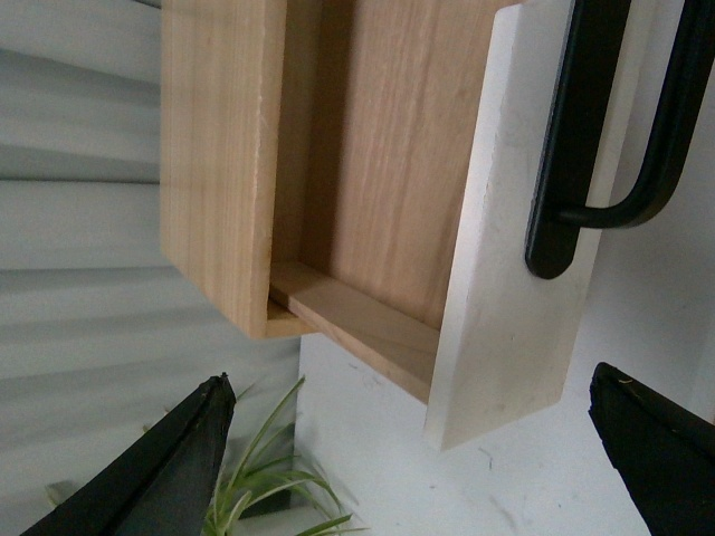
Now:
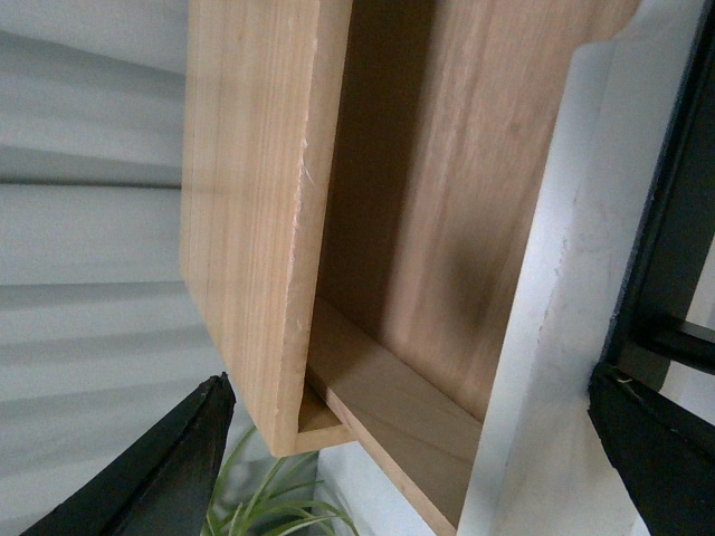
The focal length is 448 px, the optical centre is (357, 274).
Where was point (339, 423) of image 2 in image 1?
[298, 318]
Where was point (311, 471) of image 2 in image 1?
[288, 448]
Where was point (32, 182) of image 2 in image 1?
[28, 179]
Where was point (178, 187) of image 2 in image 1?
[156, 179]
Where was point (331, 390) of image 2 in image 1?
[291, 297]
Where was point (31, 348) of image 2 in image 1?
[29, 329]
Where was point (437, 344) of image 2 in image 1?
[371, 260]
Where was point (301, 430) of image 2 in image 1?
[269, 318]
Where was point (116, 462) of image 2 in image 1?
on the gripper
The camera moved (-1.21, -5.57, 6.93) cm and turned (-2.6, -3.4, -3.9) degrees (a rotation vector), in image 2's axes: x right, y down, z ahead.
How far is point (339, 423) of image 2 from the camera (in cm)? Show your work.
Match in image 1: (298, 318)
Lens distortion: small
Corrected for the turn = (298, 318) rotated by (2.6, 3.4, 3.9) degrees = (323, 294)
Shift in y = 294 - 423 = -129 px
Pixels from centre = 294 - 274 = 20 px
Depth = (focal length * move down - pixels from centre * move ahead) / shift = (448 * (-5.57) - 20 * 6.93) / (-129) = (-2495.36 - 138.6) / (-129) = -2633.96 / (-129) = 20.4 cm
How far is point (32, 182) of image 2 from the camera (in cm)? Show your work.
Match in image 1: (28, 179)
Lens distortion: small
Corrected for the turn = (28, 179) rotated by (2.6, 3.4, 3.9) degrees = (71, 141)
Shift in y = 141 - 182 = -41 px
Pixels from centre = 141 - 274 = -133 px
Depth = (focal length * move down - pixels from centre * move ahead) / shift = (448 * (-5.57) - (-133) * 6.93) / (-41) = (-2495.36 - (-921.69)) / (-41) = -1573.67 / (-41) = 38.4 cm
